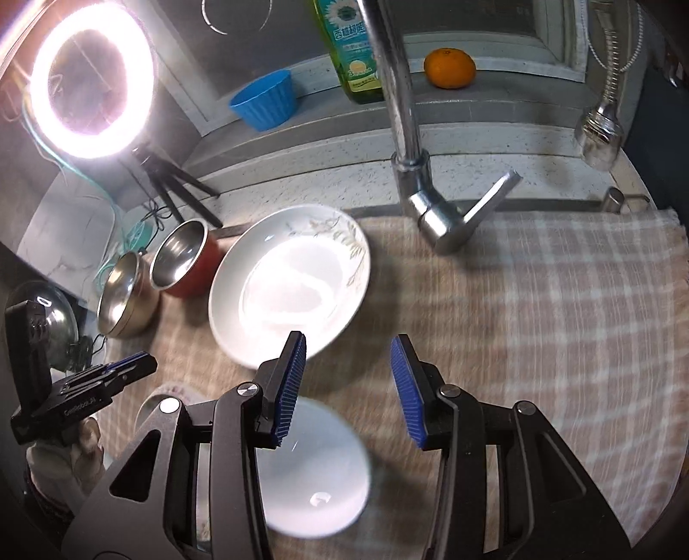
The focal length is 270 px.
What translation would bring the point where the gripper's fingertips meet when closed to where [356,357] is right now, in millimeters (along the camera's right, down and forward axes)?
(7, 36, 91)

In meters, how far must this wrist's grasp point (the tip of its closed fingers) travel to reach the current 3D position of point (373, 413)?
0.103

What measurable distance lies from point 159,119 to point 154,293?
35.0 cm

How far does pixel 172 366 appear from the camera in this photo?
0.907ft

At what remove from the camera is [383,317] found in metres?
0.229

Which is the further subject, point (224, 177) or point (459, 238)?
point (224, 177)

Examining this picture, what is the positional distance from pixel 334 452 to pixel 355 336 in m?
0.102

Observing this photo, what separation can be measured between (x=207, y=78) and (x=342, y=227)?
44.3 centimetres

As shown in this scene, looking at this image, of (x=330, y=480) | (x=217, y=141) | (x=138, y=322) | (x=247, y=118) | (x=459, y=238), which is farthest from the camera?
(x=217, y=141)

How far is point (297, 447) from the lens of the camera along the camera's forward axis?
0.576ft

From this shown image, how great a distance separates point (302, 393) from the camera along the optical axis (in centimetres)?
21.8

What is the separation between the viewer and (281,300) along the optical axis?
0.888 feet

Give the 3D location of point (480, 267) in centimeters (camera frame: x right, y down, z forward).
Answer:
(12.2, -0.5, 22.1)

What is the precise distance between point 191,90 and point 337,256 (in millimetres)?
484

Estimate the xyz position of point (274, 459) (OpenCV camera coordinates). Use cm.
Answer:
(-5.8, 15.1, 16.9)

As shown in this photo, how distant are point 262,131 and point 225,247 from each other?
19.9 centimetres

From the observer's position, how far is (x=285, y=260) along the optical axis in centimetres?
29.4

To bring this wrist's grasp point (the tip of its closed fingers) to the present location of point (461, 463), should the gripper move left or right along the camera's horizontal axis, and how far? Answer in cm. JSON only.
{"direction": "right", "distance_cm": 2.6}

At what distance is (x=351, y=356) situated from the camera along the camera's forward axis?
221mm

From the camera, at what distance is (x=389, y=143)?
0.343m

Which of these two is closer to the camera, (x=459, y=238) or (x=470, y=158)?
(x=459, y=238)

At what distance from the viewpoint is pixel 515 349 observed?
0.179 metres

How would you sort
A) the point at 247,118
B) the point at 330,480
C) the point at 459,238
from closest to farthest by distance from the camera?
the point at 330,480 → the point at 459,238 → the point at 247,118

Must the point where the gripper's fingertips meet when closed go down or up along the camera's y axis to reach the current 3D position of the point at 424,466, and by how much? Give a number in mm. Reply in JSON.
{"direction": "down", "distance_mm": 116}

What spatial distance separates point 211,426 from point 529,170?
0.411 m

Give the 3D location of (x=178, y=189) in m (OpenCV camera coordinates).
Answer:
(-0.271, -0.134, 0.351)

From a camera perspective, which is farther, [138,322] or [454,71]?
[138,322]
